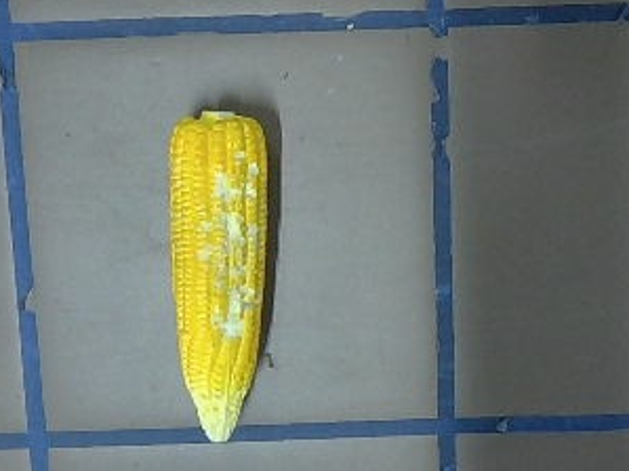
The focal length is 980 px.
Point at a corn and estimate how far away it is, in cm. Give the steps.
Pixel: (217, 152)
Edges: (218, 112), (218, 440)
Apparent span = 440 - 112 = 328 px
Real span: about 18.1 cm
Depth = focal length * real span / apparent span = 980 * 18.1 / 328 = 54.1 cm
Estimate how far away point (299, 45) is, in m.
0.53
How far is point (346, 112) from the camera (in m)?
0.54
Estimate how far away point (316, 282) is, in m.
0.56
